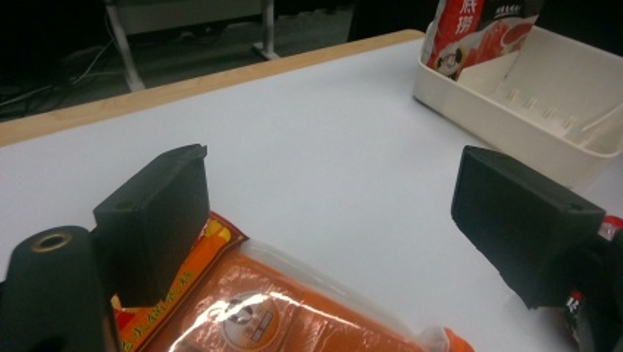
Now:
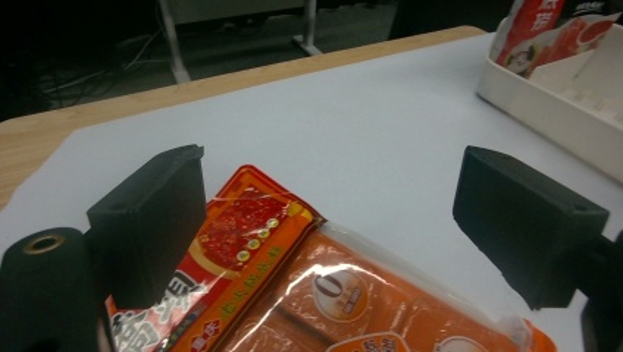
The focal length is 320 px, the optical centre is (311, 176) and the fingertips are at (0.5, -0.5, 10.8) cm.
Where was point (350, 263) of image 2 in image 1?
[264, 285]
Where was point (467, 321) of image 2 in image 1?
[384, 338]
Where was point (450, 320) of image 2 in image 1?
[366, 338]
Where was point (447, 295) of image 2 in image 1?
[368, 310]
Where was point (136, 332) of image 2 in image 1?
out of view
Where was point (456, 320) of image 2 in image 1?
[372, 337]
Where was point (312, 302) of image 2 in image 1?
[218, 332]
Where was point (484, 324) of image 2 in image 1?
[401, 339]
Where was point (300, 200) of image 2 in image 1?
[220, 218]
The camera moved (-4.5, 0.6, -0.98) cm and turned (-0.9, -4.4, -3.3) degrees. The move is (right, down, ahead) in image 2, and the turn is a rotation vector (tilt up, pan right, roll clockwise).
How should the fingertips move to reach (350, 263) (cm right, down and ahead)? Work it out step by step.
Match in image 1: (264, 285)
Lens distortion: small
Corrected for the turn = (264, 285) rotated by (0.9, 4.4, 3.3) degrees = (283, 276)
Disparity in x = 283 - 350 = -67 px
Pixels from centre = 283 - 311 = -28 px
Depth = (focal length * move right - pixels from centre * move ahead) / disparity = (320 * (-4.5) - (-28) * (-0.98)) / (-67) = (-1440 - 27.44) / (-67) = -1467.44 / (-67) = 21.9 cm
Right of the camera = (x - centre x) * depth / focal length = (350 - 311) * 21.9 / 320 = 2.7 cm
Down from the camera = (y - centre y) * depth / focal length = (263 - 176) * 21.9 / 320 = 6.0 cm
From the fingertips = (right, down, depth) - fingertips = (2.7, 6.0, 21.9) - (0.5, -0.5, 10.8) = (2.2, 6.5, 11.1) cm
Between the fingers? no
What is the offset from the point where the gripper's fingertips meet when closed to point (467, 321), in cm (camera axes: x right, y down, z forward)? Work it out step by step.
Match in image 1: (384, 338)
Lens distortion: small
Corrected for the turn = (384, 338) rotated by (0.9, 4.4, 3.3) degrees = (400, 340)
Disparity in x = 400 - 467 = -67 px
Pixels from centre = 400 - 311 = 89 px
Depth = (focal length * move right - pixels from centre * move ahead) / disparity = (320 * (-4.5) - 89 * (-0.98)) / (-67) = (-1440 - (-87.22)) / (-67) = -1352.78 / (-67) = 20.2 cm
Right of the camera ~ 9.9 cm
Down from the camera ~ 9.3 cm
From the fingertips = (right, down, depth) - fingertips = (9.9, 9.3, 20.2) - (0.5, -0.5, 10.8) = (9.4, 9.8, 9.4) cm
Between the fingers? no
